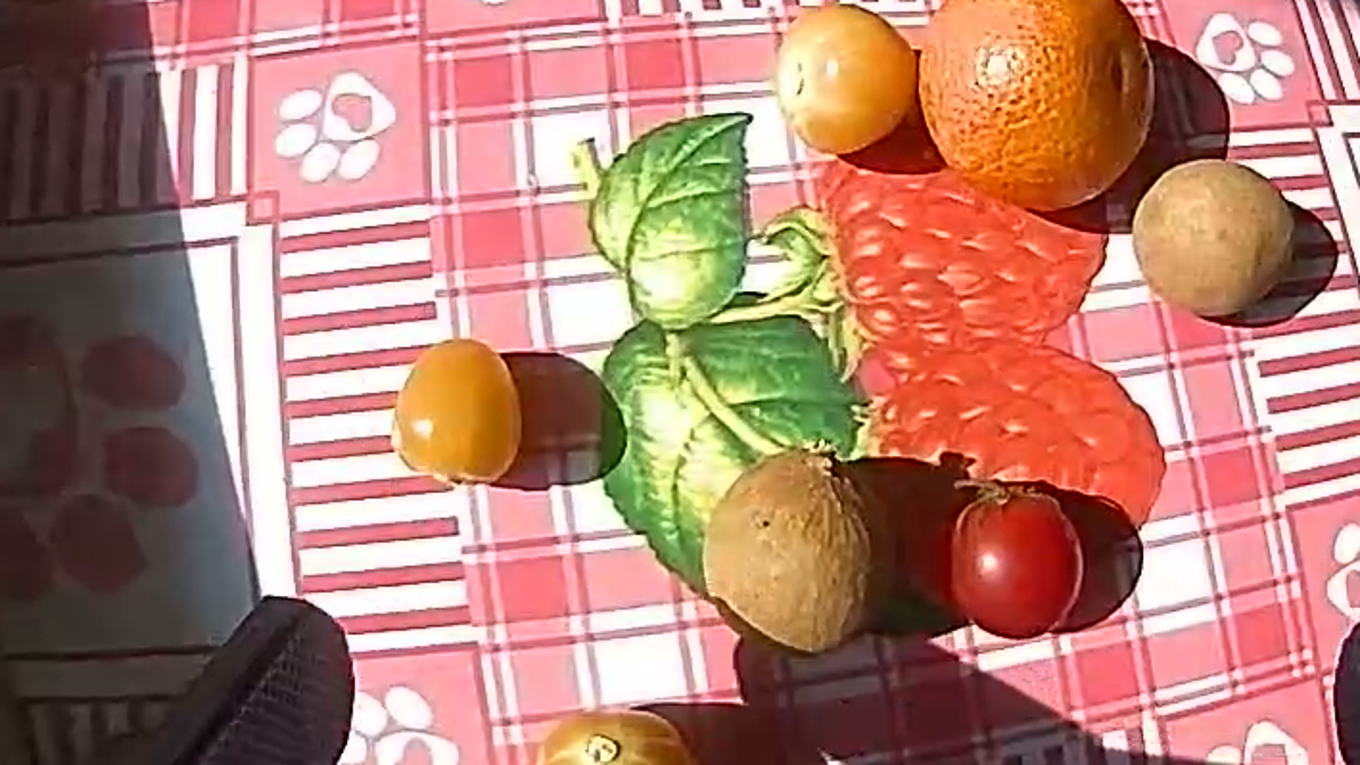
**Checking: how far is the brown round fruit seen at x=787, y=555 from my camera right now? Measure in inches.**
The camera is 5.6 inches from the brown round fruit seen at x=787, y=555.

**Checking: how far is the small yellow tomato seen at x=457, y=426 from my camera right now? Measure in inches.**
The camera is 5.8 inches from the small yellow tomato seen at x=457, y=426.

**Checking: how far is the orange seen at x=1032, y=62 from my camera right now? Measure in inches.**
The camera is 6.2 inches from the orange seen at x=1032, y=62.

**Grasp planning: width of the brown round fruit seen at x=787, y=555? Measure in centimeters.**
Close to 2.4 centimeters.

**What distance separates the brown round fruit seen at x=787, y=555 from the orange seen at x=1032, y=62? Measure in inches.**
Around 2.9 inches, point to point.

